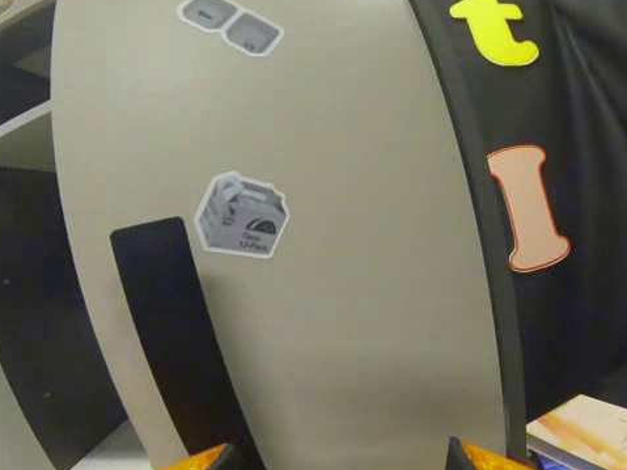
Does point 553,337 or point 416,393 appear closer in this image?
point 416,393

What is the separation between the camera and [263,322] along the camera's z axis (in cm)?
24.7

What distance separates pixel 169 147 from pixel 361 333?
17.9 centimetres

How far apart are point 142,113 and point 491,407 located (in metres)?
0.34

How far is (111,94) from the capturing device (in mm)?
237

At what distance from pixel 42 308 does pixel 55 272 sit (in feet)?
0.23

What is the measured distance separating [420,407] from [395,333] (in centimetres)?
6.7

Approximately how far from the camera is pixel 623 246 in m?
0.78

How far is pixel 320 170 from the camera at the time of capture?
25.7cm

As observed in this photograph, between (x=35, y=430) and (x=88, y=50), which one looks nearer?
(x=88, y=50)

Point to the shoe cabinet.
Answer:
(16,5)

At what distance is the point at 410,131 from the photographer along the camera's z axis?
26.8 centimetres

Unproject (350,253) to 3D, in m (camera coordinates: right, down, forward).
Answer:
(0.023, 0.013, 0.258)

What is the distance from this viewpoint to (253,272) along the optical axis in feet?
0.81

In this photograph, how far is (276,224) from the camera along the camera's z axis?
0.25 meters

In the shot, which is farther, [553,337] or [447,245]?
[553,337]

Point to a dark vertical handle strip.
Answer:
(182, 346)

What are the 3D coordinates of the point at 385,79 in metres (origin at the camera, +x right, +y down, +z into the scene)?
(0.048, -0.123, 0.267)

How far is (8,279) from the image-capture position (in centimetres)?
39.7
